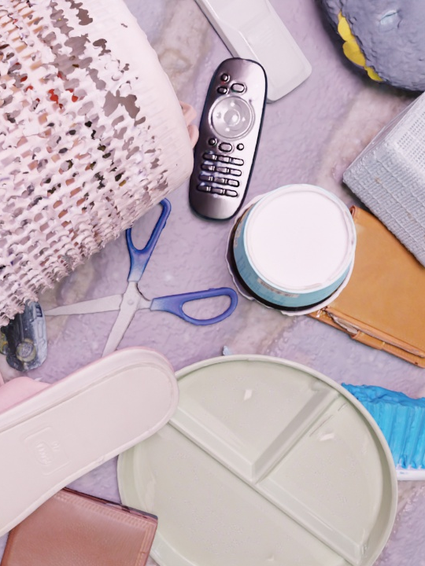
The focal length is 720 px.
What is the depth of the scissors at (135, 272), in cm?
62.2
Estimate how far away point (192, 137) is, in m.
0.556
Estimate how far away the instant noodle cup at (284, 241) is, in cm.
56.6
